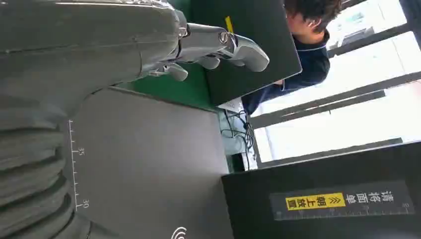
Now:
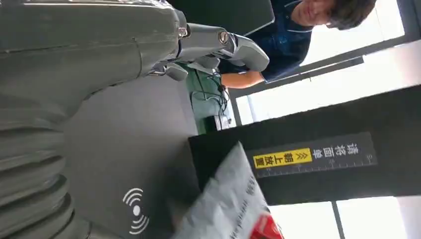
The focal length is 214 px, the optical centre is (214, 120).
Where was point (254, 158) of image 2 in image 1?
[287, 199]
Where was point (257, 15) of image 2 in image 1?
[285, 65]
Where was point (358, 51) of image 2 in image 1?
[379, 85]
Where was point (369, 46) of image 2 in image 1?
[389, 79]
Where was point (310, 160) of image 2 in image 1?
[343, 204]
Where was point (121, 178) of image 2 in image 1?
[170, 217]
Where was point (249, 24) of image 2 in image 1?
[279, 73]
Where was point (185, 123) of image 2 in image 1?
[216, 161]
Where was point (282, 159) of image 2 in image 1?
[314, 202]
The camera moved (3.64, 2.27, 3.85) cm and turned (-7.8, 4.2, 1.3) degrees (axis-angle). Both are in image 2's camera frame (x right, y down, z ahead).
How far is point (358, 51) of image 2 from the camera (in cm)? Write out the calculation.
In image 1: (379, 85)
Lens distortion: small
With the camera's turn undone = (379, 85) rotated by (7.8, -4.2, -1.3) degrees = (359, 53)
Disparity in y = 53 - 51 = 2 px, too small to triangulate
Depth ≈ 300.2 cm
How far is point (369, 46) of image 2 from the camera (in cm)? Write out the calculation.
In image 1: (389, 79)
Lens distortion: small
With the camera's turn undone = (389, 79) rotated by (7.8, -4.2, -1.3) degrees = (369, 47)
Disparity in y = 47 - 46 = 1 px, too small to triangulate
Depth ≈ 296.4 cm
